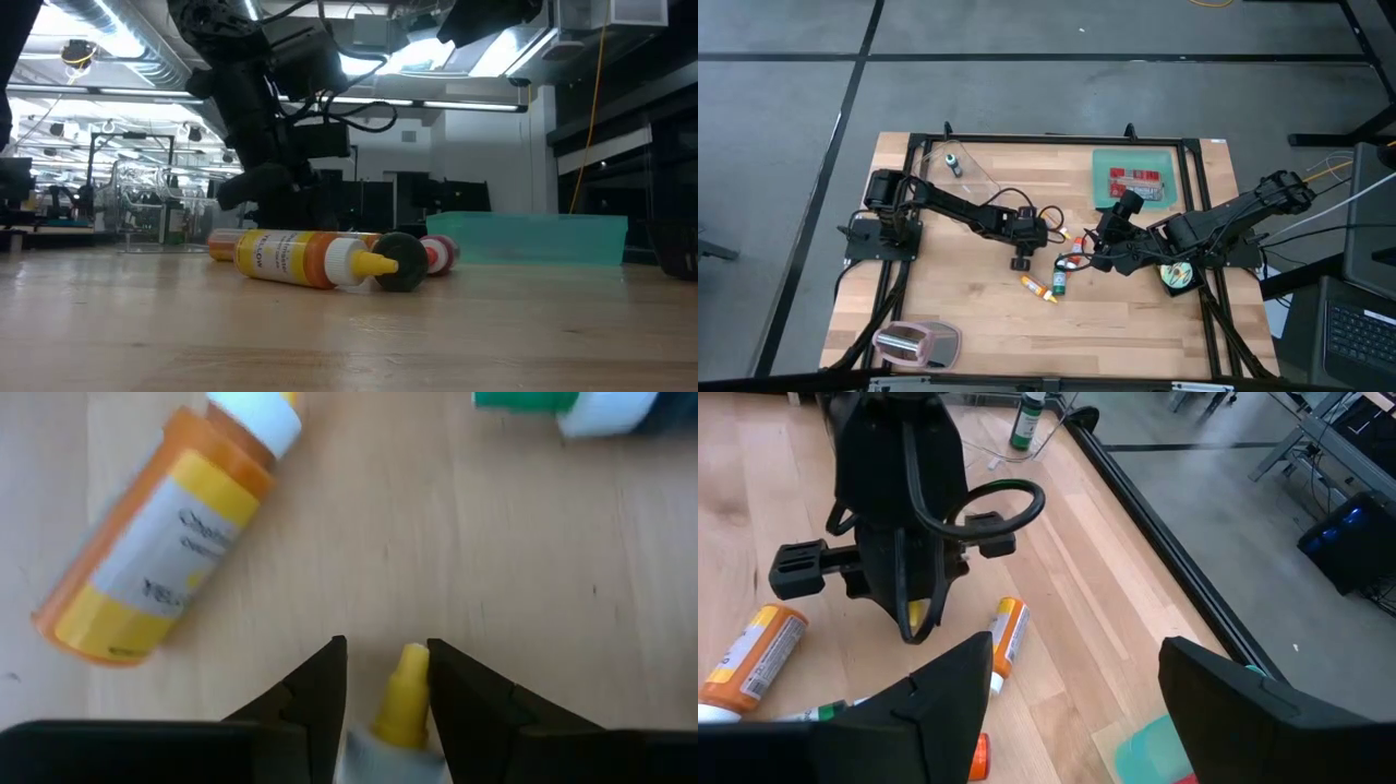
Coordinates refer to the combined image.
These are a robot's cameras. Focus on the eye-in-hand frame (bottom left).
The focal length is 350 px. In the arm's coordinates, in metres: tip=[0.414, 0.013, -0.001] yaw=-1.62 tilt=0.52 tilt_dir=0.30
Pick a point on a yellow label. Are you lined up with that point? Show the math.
Yellow label: at (164, 545)
Going straight down, the gripper lands at: (386, 652)
Offset right in the image ≈ -0.058 m
Offset up in the image ≈ 0.030 m
Image right, in the arm's axes = (cos(yaw), sin(yaw)) = (cos(-1.62), sin(-1.62)) = (-0.049, -0.999)
Image up, in the arm's axes = (-sin(yaw), cos(yaw)) = (0.999, -0.049)
Move = offset right × image right + offset up × image up = -0.058 × (-0.049, -0.999) + 0.030 × (0.999, -0.049) = (0.033, 0.056) m
New position = tip + move = (0.414, 0.013) + (0.033, 0.056) = (0.447, 0.069) m
Distance to move = √(0.033² + 0.056²) = 0.065 m
Lined up (within 0.02 m)? 0.065 ≥ 0.02, so no
